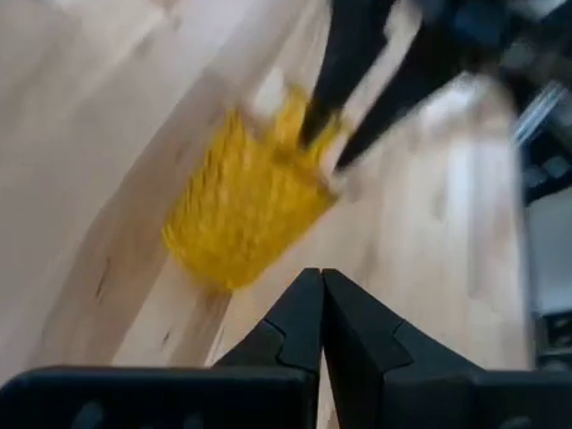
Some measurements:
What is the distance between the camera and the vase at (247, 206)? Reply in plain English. The distance between the lens and the vase at (247, 206) is 18.8 cm.
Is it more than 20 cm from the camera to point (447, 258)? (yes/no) Yes.
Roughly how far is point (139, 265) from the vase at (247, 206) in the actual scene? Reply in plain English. Between point (139, 265) and the vase at (247, 206), the distance is 7.5 cm.
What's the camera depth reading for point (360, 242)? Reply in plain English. Point (360, 242) sits 32.7 cm from the camera.
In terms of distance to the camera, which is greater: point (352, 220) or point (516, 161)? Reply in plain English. Between point (352, 220) and point (516, 161), the object deeper in the scene is point (516, 161).
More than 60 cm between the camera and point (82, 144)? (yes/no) No.
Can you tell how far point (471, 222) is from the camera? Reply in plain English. From where the picture was taken, point (471, 222) is about 44.3 cm away.
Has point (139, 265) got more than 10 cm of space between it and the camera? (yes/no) Yes.
